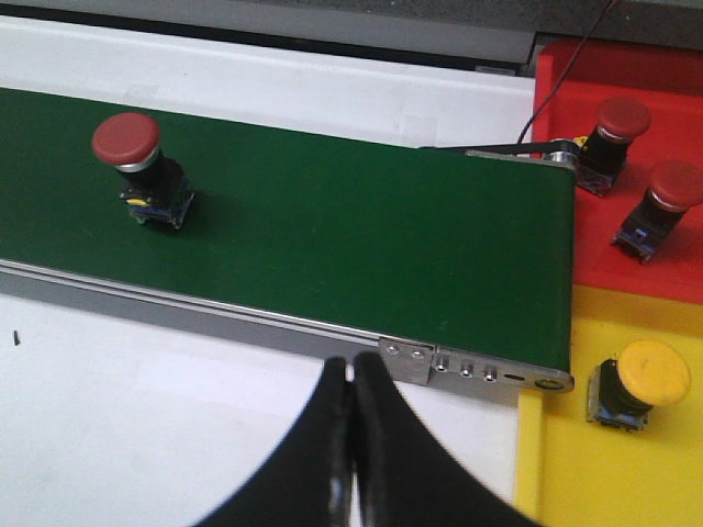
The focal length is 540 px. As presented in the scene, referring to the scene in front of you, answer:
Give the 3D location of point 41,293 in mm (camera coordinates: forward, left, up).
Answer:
(430, 242, -34)

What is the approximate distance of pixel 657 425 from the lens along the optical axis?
352mm

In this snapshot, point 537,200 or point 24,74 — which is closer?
point 537,200

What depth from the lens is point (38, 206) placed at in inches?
15.08

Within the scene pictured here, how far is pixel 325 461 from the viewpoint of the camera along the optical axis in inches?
2.92

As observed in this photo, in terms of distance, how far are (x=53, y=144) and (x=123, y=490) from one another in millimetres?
256

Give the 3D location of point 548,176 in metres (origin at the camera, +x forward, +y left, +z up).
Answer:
(0.375, -0.138, 0.051)

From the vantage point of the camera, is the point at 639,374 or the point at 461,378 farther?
the point at 461,378

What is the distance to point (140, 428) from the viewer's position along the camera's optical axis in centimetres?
37.1

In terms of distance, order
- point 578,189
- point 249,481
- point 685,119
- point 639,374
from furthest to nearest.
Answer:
point 685,119
point 578,189
point 639,374
point 249,481

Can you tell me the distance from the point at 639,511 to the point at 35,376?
411mm

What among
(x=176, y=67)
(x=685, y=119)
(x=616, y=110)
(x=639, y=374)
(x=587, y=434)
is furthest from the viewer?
(x=176, y=67)

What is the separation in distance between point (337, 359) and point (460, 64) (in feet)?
1.61

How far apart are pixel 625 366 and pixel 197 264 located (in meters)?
0.26

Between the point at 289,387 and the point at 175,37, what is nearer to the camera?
the point at 289,387

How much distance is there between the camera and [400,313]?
329 mm

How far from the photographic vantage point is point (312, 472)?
0.07 m

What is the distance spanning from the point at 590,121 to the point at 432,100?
0.467ft

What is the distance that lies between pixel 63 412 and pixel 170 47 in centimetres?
37.7

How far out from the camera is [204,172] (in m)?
0.39

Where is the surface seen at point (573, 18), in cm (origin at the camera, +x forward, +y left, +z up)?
(45.5, -18.8, 19.4)

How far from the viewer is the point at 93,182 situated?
0.39 m

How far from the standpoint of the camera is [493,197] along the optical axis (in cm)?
36.9
